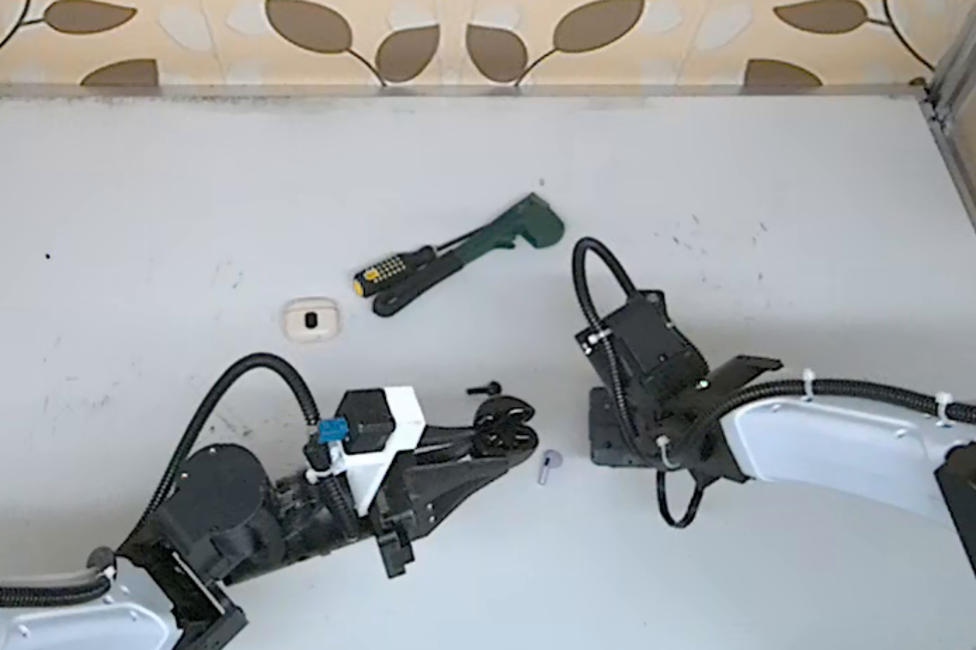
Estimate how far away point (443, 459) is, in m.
0.733
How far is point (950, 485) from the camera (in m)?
0.485
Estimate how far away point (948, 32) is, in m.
1.191
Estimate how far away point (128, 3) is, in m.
1.167
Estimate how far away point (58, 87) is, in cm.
125.8
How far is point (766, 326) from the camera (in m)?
1.037
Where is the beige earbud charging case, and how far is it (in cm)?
(304, 320), 100.4 cm
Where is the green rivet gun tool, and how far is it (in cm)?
(393, 281), 104.1 cm
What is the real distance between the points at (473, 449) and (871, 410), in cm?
25.4
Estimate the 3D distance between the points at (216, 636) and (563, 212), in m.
0.605
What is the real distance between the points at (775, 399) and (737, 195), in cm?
51.5
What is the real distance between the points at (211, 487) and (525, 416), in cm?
22.6
